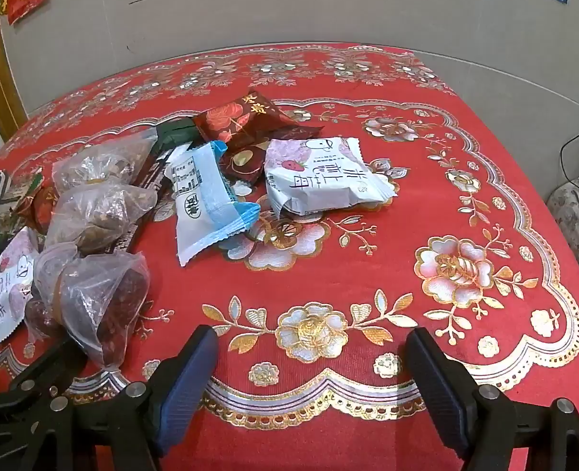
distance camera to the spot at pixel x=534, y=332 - 0.11 meters
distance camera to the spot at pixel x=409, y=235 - 0.15 meters
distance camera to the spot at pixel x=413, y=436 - 0.09 meters
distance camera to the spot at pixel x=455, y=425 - 0.06 meters
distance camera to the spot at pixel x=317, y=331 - 0.12 meters
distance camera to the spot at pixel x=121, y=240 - 0.15 meters
